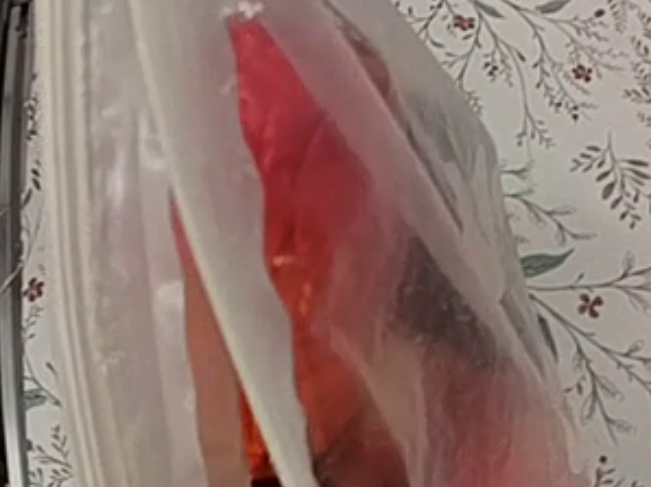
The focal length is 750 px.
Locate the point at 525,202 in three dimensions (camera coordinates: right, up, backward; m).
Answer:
(0.110, 0.023, -0.401)

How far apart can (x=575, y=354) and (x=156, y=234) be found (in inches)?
12.62

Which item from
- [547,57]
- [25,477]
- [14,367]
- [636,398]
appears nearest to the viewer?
[636,398]

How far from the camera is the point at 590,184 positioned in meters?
0.40

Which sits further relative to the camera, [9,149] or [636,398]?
[9,149]

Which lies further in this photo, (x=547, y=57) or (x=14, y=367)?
(x=547, y=57)

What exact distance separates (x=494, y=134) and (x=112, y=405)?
392 mm

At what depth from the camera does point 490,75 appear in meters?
0.46

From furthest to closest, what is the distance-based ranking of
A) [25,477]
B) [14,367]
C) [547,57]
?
[547,57], [14,367], [25,477]

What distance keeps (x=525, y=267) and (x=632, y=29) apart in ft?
0.68

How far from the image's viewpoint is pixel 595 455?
0.32m

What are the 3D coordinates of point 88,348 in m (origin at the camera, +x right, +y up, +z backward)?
(-0.021, -0.009, -0.064)

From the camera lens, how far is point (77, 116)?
0.208 ft

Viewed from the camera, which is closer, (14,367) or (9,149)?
(14,367)

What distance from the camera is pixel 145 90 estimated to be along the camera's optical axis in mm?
65

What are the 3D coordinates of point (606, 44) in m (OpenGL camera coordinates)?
(0.186, 0.132, -0.458)

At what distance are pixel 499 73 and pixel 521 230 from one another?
12.1 centimetres

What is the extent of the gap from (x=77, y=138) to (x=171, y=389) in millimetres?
24

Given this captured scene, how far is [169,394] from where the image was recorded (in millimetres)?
68

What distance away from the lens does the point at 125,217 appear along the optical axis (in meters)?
0.07

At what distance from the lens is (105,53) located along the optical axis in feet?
0.21

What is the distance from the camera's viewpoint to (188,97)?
6.5 cm
